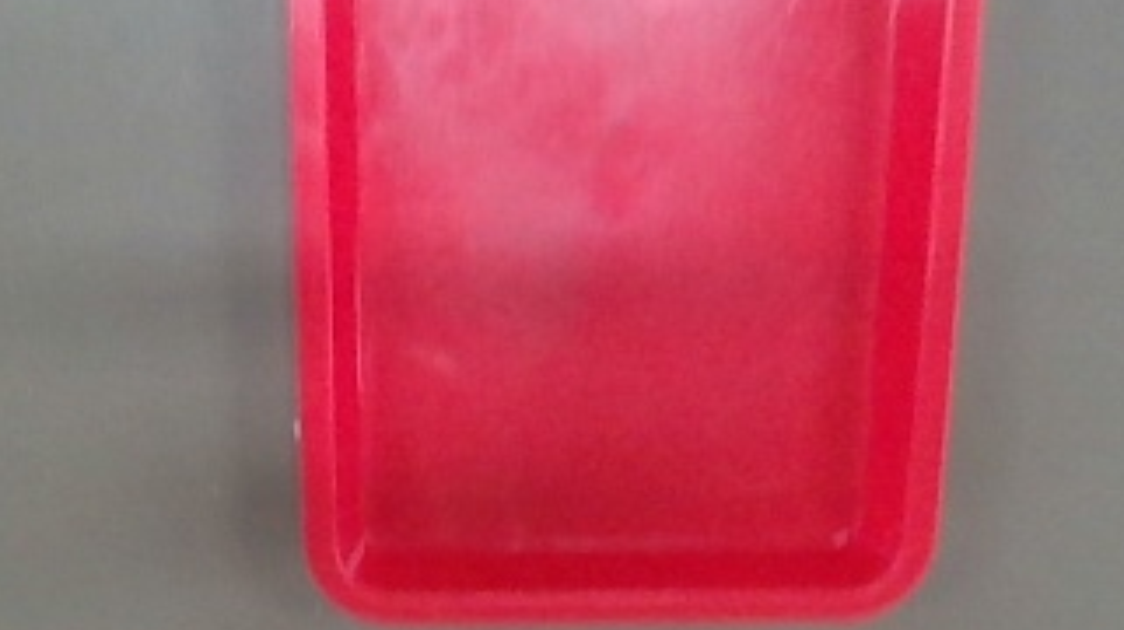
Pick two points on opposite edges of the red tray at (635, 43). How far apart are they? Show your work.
Actual span: about 26.2 cm
Edge pixels: (295, 203), (961, 203)
Apparent span = 961 - 295 = 666 px
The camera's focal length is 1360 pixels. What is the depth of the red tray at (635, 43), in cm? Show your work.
Depth = focal length * actual span / apparent span = 1360 * 26.2 / 666 = 53.5 cm
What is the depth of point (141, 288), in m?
0.570
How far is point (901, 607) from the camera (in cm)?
60.5
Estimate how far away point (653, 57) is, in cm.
54.6
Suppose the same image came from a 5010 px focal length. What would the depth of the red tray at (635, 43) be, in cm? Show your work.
Depth = focal length * actual span / apparent span = 5010 * 26.2 / 666 = 197.1 cm
